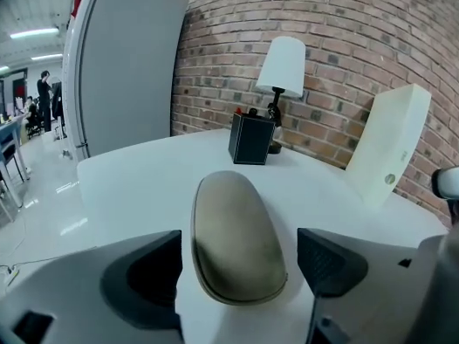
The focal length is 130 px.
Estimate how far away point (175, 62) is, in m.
0.667
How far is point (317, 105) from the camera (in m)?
0.463
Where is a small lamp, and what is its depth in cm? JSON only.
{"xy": [282, 73], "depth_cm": 33.8}
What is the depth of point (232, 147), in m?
0.336
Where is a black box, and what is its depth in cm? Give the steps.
Position in the image: (251, 135)
Opposite edges: (247, 163), (254, 117)
Apparent size = √((254 - 247)² + (163 - 117)²) = 47 px
Actual size ≈ 11.5 cm
Distance from the camera = focal length × actual size / apparent size = 130 × 11.5 / 47 = 31.8 cm
